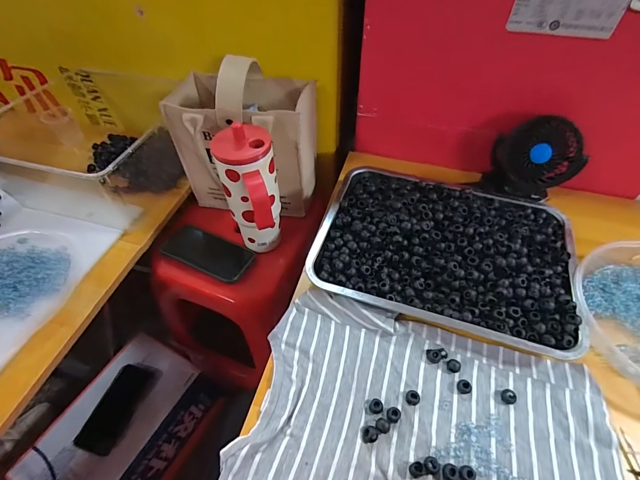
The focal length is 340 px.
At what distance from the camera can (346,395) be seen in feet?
1.276

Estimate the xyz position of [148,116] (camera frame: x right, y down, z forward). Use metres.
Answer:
(-0.424, -0.305, 0.838)

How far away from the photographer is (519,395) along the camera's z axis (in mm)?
385

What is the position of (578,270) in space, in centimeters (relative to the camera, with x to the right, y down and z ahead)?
(33.9, 3.9, 44.3)

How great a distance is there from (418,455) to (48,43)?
118.5 centimetres

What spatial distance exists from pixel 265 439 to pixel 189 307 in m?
0.547

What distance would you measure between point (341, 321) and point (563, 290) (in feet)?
0.935

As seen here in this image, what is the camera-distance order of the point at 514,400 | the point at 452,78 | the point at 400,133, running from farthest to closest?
the point at 400,133, the point at 452,78, the point at 514,400

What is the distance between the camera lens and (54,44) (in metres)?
0.869

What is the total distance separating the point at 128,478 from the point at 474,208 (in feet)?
2.582

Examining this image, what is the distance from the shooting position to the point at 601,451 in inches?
13.67

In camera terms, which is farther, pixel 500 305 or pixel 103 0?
pixel 103 0

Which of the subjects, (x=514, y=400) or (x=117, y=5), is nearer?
(x=514, y=400)

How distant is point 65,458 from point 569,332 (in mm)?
862

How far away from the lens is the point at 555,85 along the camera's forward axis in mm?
502

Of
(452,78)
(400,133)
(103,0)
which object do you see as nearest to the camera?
(452,78)

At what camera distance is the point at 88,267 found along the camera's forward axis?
555mm

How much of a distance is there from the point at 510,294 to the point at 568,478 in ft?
0.629

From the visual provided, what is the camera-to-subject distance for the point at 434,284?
45.9 centimetres

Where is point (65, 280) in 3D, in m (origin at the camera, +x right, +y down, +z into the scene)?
(-0.388, 0.062, 0.517)

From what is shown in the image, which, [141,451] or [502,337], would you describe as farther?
[141,451]

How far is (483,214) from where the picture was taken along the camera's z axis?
504 mm

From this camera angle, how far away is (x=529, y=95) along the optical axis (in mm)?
521
